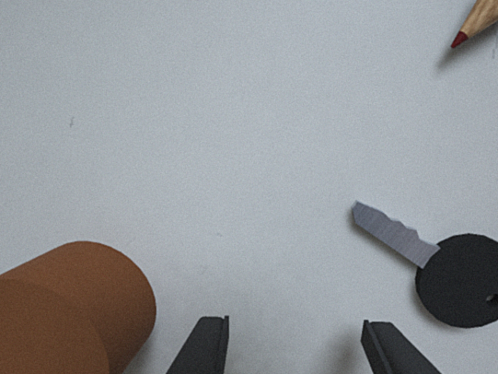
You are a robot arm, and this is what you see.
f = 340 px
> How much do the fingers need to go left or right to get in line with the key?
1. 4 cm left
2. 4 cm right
2
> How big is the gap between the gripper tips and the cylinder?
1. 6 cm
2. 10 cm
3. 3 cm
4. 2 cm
1
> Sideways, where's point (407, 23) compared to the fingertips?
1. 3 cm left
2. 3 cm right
2
